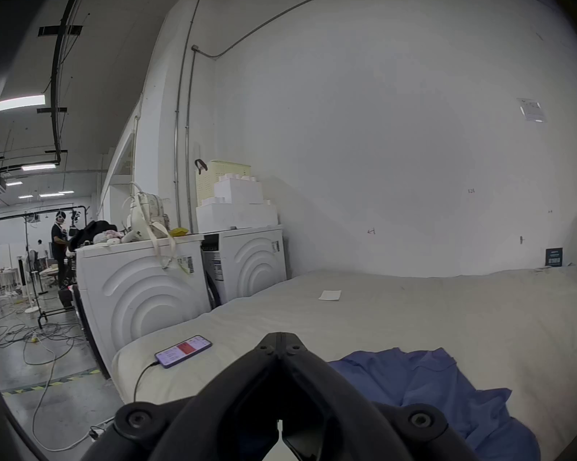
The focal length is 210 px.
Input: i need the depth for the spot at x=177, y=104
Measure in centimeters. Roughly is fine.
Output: 162 cm.
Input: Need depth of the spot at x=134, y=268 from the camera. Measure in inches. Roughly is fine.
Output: 24 in.
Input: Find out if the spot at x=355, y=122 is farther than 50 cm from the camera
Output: Yes.
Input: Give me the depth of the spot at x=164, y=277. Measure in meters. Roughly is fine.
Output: 0.71 m.
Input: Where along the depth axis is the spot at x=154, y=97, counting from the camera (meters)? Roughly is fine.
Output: 1.64 m.
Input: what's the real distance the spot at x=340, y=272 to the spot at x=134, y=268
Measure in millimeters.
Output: 1111 mm.
